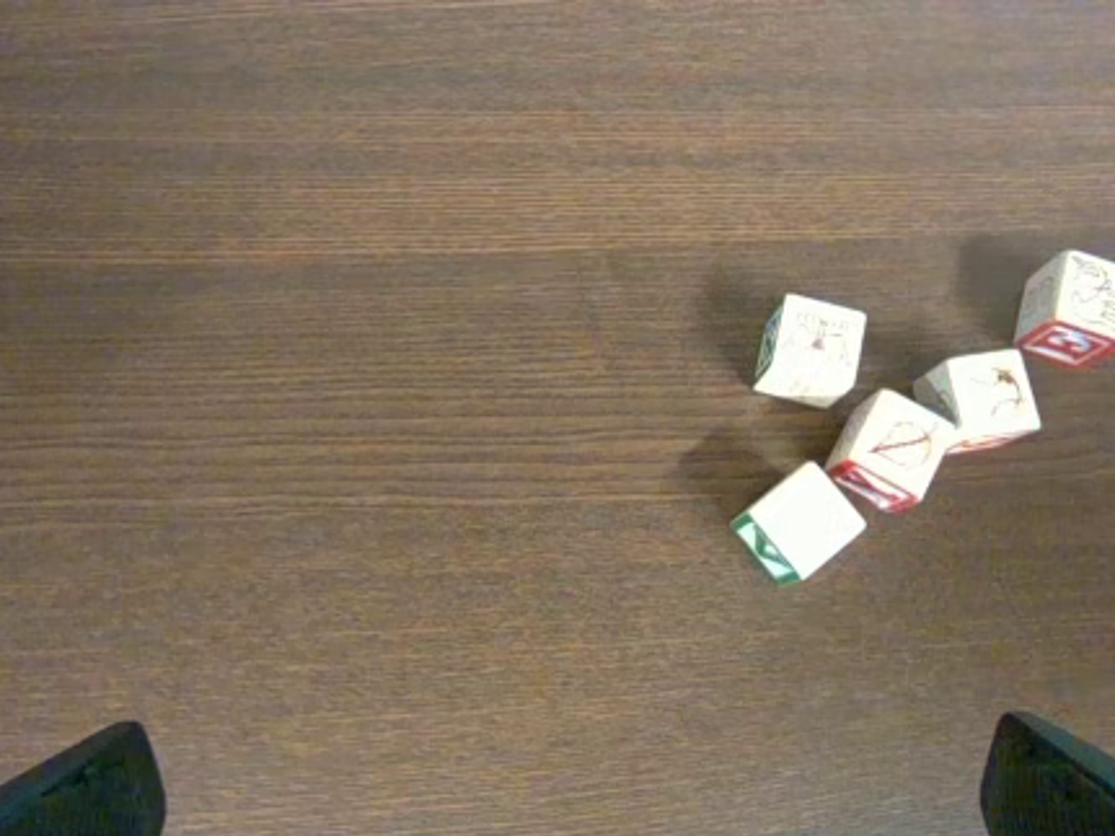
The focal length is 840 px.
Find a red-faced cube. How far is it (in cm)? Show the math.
Position in the image: (1074, 324)
Opposite edges: (1063, 364), (1090, 256)
Apparent size = √((1090 - 1063)² + (364 - 256)²) = 111 px
True size ≈ 4.2 cm
Depth = focal length × true size / apparent size = 840 × 4.2 / 111 = 31.8 cm
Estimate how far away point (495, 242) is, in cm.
34.4
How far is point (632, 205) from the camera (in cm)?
35.0
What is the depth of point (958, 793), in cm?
30.0
